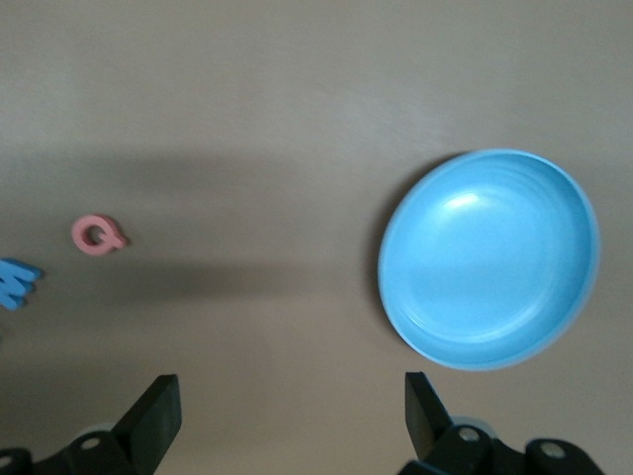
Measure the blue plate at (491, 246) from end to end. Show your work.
Real size ≈ 19.7 cm
Edge pixels: (424, 355), (552, 164)
Apparent size = sqrt((552 - 424)^2 + (355 - 164)^2) = 230 px
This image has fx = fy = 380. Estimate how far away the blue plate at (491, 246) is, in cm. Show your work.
Distance from the camera = focal length * real size / apparent size = 380 * 19.7 / 230 = 32.5 cm
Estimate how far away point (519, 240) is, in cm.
35.1
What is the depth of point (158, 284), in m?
0.33
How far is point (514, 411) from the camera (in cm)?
39.8
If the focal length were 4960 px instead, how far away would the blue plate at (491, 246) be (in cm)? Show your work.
Distance from the camera = focal length * real size / apparent size = 4960 * 19.7 / 230 = 424.8 cm
